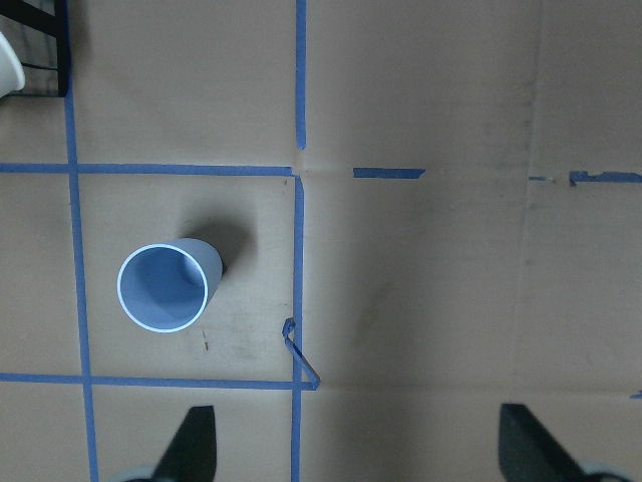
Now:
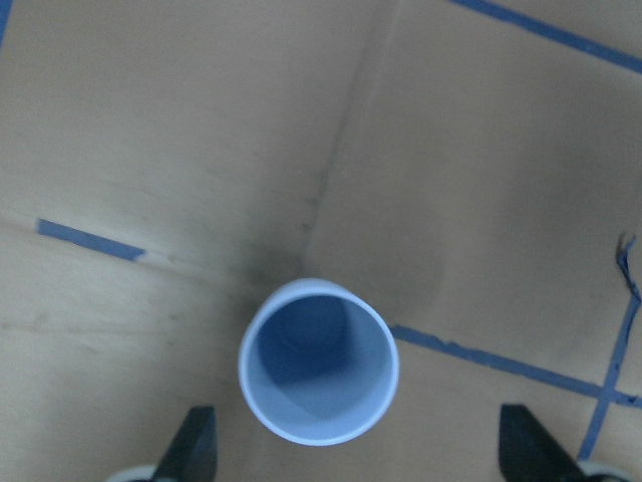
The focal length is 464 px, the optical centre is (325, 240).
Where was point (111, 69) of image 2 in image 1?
[375, 54]
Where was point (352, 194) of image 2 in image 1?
[555, 90]
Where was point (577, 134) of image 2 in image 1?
out of view
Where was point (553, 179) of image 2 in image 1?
out of view
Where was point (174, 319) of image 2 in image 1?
[452, 209]
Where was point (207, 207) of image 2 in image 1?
[457, 128]
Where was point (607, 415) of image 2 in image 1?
out of view
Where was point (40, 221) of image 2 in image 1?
[354, 168]
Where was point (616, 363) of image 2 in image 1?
out of view
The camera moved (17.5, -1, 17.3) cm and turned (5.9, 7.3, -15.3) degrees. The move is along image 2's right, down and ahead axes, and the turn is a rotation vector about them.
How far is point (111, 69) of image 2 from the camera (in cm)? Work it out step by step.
Match in image 1: (375, 54)
Lens distortion: small
Without the rotation = (375, 54) rotated by (-5.9, -7.3, 15.3) degrees = (355, 120)
Disparity in x = 355 - 111 = 244 px
Pixels from centre = 355 - 325 = 30 px
Depth = (focal length × move right - pixels from centre × move ahead) / disparity = (464 × 17.5 - 30 × 17.3) / 244 = (8120 - 519) / 244 = 7601 / 244 = 31.2 cm
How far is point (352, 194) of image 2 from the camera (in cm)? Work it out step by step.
Match in image 1: (555, 90)
Lens distortion: small
Without the rotation = (555, 90) rotated by (-5.9, -7.3, 15.3) degrees = (505, 200)
Disparity in x = 505 - 352 = 153 px
Pixels from centre = 505 - 325 = 180 px
Depth = (focal length × move right - pixels from centre × move ahead) / disparity = (464 × 17.5 - 180 × 17.3) / 153 = (8120 - 3114) / 153 = 5006 / 153 = 32.7 cm
